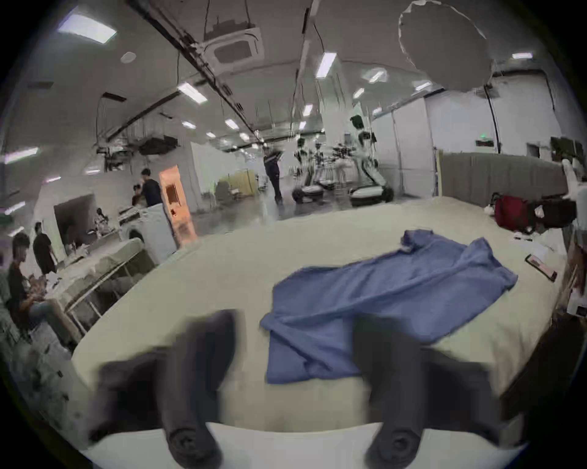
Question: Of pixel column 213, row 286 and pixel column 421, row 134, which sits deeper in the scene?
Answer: Pixel column 421, row 134

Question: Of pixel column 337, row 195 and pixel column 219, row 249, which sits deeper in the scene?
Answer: Pixel column 337, row 195

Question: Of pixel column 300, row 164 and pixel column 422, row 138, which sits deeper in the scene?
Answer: Pixel column 300, row 164

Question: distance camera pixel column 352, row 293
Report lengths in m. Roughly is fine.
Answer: 0.4 m

